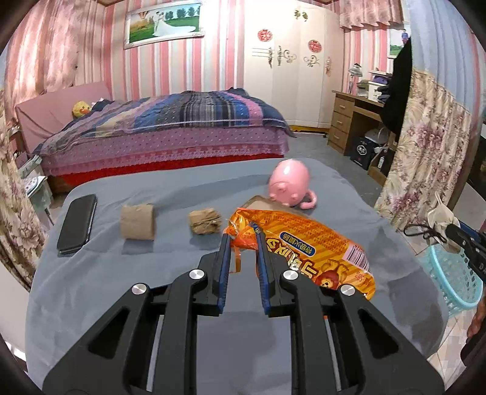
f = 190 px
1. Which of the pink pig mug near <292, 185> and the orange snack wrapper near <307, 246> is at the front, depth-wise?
the orange snack wrapper
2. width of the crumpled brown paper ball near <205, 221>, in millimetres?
52 mm
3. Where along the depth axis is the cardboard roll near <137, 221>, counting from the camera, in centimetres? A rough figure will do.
25 cm
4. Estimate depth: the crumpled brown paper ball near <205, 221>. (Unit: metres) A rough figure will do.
0.27 m
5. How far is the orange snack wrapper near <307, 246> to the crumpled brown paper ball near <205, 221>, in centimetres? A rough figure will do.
18 cm
